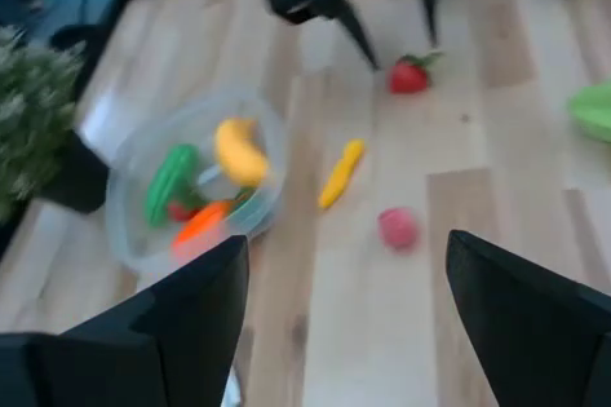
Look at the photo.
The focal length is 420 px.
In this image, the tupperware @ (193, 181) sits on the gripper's left.
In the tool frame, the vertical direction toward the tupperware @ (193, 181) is down.
